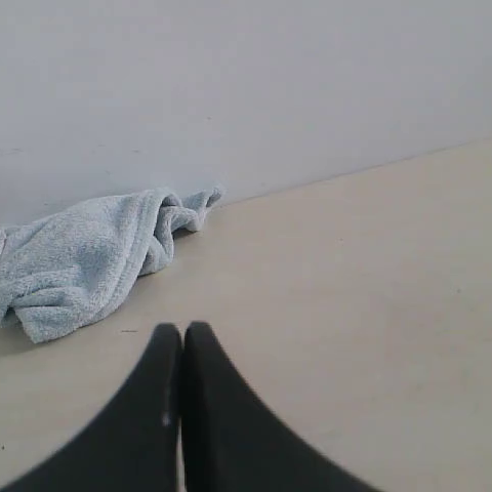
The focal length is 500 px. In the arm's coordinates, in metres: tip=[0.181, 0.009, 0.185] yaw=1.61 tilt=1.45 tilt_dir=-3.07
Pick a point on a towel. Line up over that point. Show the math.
Towel: at (54, 274)
Spot straight below the gripper: below the image
Gap right in the image ≈ -0.189 m
Gap up in the image ≈ 0.357 m
Image right, in the arm's axes = (cos(yaw), sin(yaw)) = (cos(1.61), sin(1.61)) = (-0.039, 0.999)
Image up, in the arm's axes = (-sin(yaw), cos(yaw)) = (-0.999, -0.039)
Move = gap right × image right + gap up × image up = -0.189 × (-0.039, 0.999) + 0.357 × (-0.999, -0.039) = (-0.349, -0.203) m
Target = tip + move = (0.181, 0.009) + (-0.349, -0.203) = (-0.168, -0.194) m
Length of the move = √((-0.349)² + (-0.203)²) = 0.404 m
Lined up before the move (within 0.02 m)? 0.404 ≥ 0.02, so no
